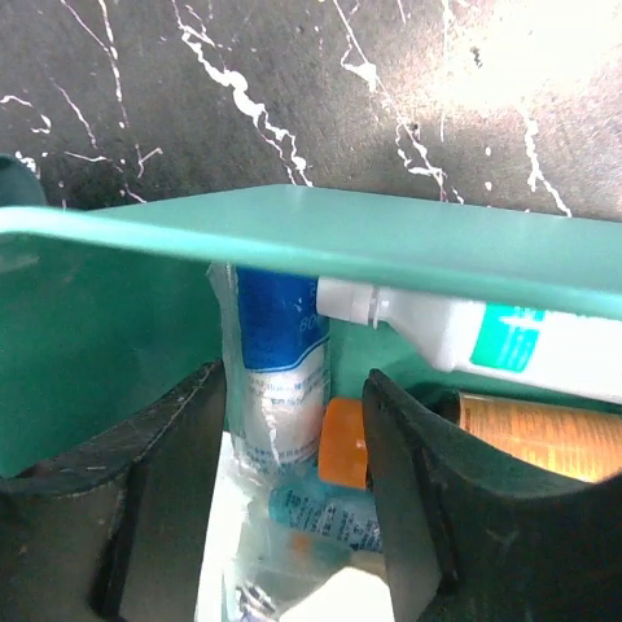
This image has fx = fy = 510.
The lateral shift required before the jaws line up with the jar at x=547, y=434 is 7.3 centimetres to the right.
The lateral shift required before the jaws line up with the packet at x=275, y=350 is 0.5 centimetres to the left.
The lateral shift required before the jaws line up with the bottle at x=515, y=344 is 5.7 centimetres to the right.
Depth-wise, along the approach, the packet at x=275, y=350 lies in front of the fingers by 0.8 centimetres.
